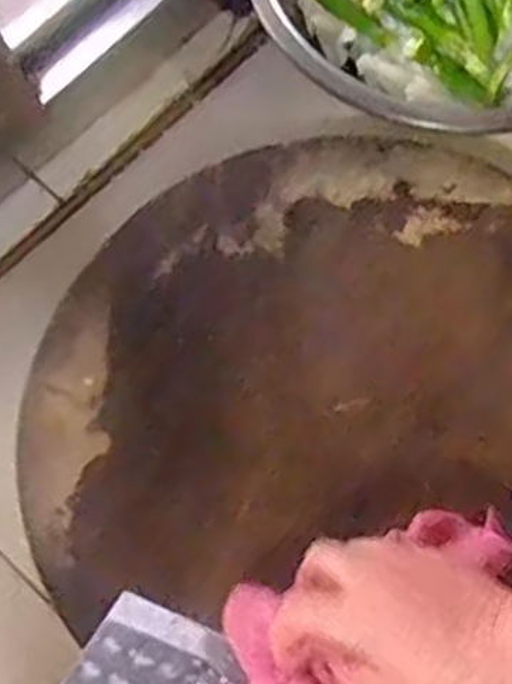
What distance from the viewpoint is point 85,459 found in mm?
591

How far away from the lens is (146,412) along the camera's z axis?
0.60 metres

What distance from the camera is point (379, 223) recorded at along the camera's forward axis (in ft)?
2.05

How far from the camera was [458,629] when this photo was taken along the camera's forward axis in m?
0.45

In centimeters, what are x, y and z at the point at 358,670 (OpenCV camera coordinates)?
(4.8, 15.2, 46.6)

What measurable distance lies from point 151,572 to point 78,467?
73mm

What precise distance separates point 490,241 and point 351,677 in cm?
27.5

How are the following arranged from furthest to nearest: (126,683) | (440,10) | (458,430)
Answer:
(440,10) > (458,430) > (126,683)

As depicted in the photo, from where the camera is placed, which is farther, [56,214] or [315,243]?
[56,214]

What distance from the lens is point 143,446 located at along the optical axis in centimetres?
59.7

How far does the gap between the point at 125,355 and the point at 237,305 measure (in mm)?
74

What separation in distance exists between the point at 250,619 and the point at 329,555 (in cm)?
5.3

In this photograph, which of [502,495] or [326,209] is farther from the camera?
[326,209]

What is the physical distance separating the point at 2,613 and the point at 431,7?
467 mm

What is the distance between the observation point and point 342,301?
2.030 ft

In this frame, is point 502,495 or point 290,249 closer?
point 502,495

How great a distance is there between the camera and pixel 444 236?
0.61 m

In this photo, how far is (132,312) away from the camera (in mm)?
625

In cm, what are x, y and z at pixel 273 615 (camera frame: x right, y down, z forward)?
(0.9, 13.4, 49.9)

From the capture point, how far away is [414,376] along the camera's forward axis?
598 millimetres

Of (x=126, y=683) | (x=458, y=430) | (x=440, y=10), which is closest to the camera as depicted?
(x=126, y=683)

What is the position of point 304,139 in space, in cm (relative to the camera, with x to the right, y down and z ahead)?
(3.1, -12.9, 64.3)

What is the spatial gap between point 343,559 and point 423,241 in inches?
8.46
